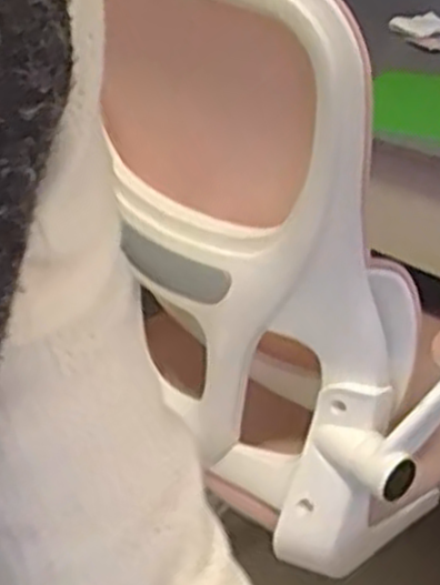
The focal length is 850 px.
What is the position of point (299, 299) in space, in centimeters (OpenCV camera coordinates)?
(7.4, 0.5, 81.4)

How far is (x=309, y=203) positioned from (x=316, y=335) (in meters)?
0.154

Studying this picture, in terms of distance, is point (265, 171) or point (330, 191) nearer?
point (330, 191)

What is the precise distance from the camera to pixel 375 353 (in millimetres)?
862

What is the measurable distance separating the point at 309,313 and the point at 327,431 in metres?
0.137

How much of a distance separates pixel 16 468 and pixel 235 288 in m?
0.581

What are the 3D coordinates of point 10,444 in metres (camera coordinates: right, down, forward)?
(-0.065, 0.046, 0.267)

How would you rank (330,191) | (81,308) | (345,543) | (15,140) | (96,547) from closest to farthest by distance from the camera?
(15,140)
(81,308)
(96,547)
(330,191)
(345,543)

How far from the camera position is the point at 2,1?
7.46 inches

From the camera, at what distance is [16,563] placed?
292 millimetres

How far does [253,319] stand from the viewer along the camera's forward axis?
84.5 cm

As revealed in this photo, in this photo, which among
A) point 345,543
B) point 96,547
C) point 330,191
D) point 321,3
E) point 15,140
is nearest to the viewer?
point 15,140

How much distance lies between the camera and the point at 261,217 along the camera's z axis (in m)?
0.894

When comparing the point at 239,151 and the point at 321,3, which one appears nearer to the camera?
the point at 321,3

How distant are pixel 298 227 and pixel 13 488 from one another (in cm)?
52.7

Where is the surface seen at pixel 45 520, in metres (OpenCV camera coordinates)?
(-0.056, 0.072, 0.282)

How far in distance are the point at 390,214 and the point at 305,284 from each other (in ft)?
1.228

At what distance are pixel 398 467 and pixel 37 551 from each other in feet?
2.021

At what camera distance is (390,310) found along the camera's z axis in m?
0.852

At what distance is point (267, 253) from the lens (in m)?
0.811

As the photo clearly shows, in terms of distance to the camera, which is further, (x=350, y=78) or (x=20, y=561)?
(x=350, y=78)

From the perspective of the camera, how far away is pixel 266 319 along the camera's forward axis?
2.782 ft

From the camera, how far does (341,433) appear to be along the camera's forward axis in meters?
0.879
